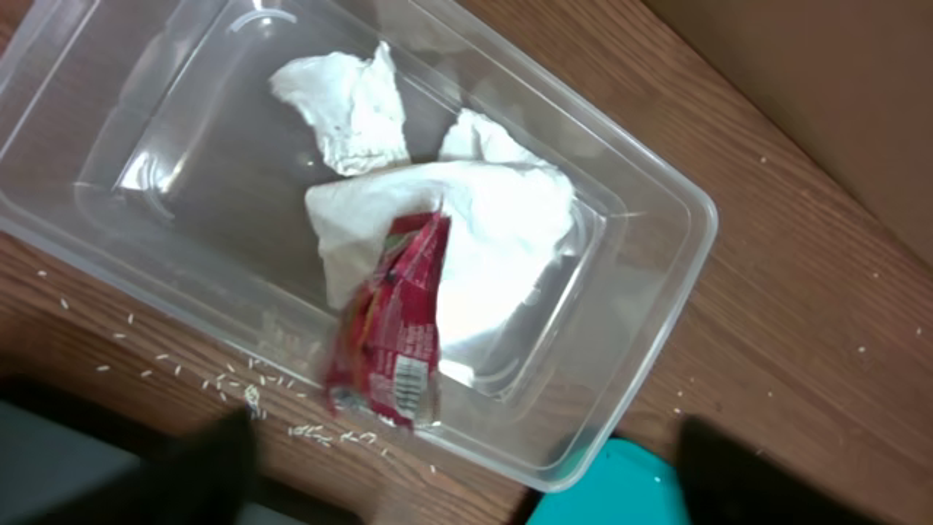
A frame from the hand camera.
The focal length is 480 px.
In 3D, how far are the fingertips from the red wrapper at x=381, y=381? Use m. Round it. ~0.09 meters.
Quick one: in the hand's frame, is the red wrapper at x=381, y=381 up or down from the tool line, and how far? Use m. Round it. Down: 0.05 meters.
